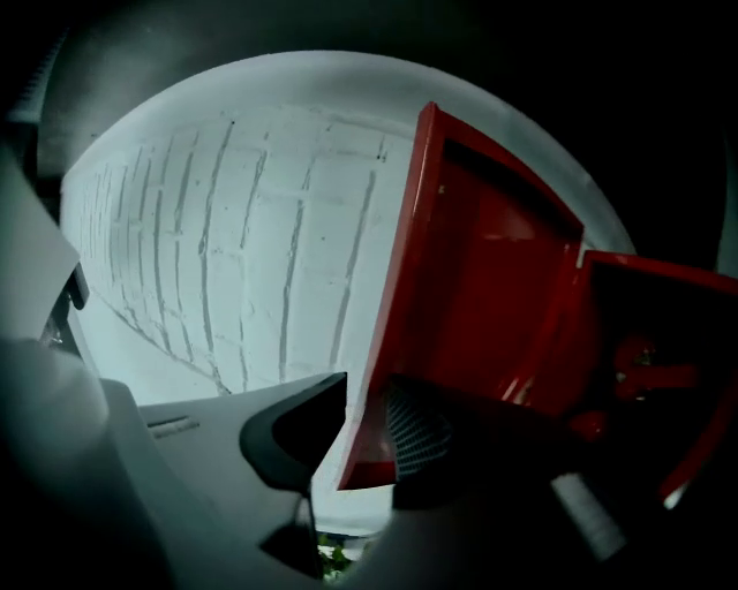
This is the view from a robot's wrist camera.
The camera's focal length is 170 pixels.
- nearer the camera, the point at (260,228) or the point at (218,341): The point at (260,228)
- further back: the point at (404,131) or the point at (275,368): The point at (275,368)
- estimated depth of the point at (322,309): 18.4 centimetres
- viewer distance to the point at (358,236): 16.2 centimetres
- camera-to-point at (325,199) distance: 15.1 centimetres
